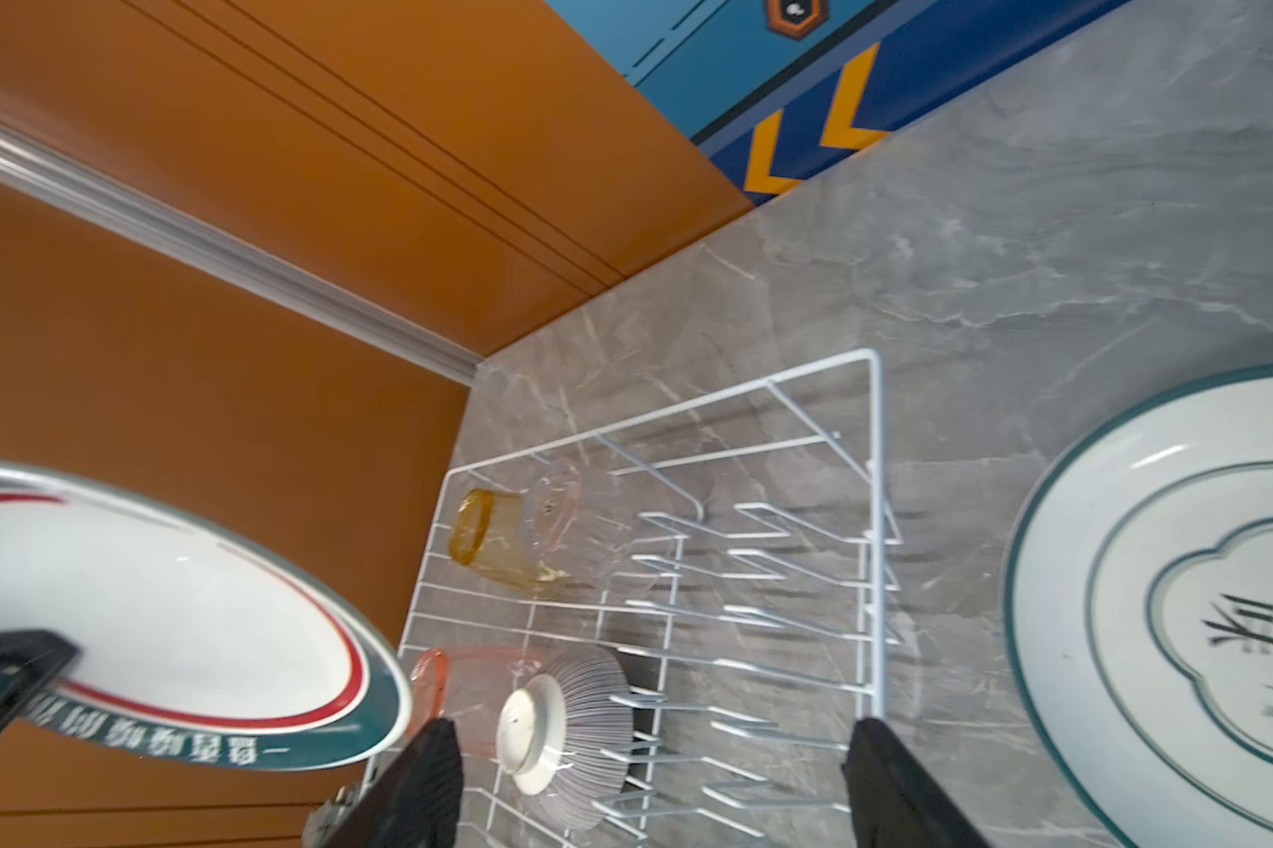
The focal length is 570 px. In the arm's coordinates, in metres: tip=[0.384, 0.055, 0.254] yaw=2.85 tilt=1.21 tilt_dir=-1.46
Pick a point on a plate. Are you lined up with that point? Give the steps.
Plate: at (1249, 601)
Where the gripper would land if lowered vertically: (1073, 780)
Gap right in the picture ≈ 0.078 m
Gap up in the picture ≈ 0.047 m
Picture right, in the arm's axes = (cos(yaw), sin(yaw)) = (cos(2.85), sin(2.85)) = (-0.958, 0.287)
Picture up, in the arm's axes = (-sin(yaw), cos(yaw)) = (-0.287, -0.958)
Move = gap right × picture right + gap up × picture up = 0.078 × (-0.958, 0.287) + 0.047 × (-0.287, -0.958) = (-0.088, -0.023) m
New position = tip + move = (0.384, 0.055) + (-0.088, -0.023) = (0.296, 0.032) m
Distance to move = √((-0.088)² + (-0.023)²) = 0.091 m
Lined up (within 0.02 m)? 0.091 ≥ 0.02, so no
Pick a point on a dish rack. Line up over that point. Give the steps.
Dish rack: at (740, 609)
Where the gripper would land if lowered vertically: (1073, 780)
Gap right in the picture ≈ -0.157 m
Gap up in the picture ≈ 0.095 m
Picture right, in the arm's axes = (cos(yaw), sin(yaw)) = (cos(2.85), sin(2.85)) = (-0.958, 0.287)
Picture up, in the arm's axes = (-sin(yaw), cos(yaw)) = (-0.287, -0.958)
Move = gap right × picture right + gap up × picture up = -0.157 × (-0.958, 0.287) + 0.095 × (-0.287, -0.958) = (0.123, -0.136) m
New position = tip + move = (0.384, 0.055) + (0.123, -0.136) = (0.507, -0.081) m
Distance to move = √(0.123² + (-0.136)²) = 0.183 m
Lined up before the move (within 0.02 m)? 0.183 ≥ 0.02, so no
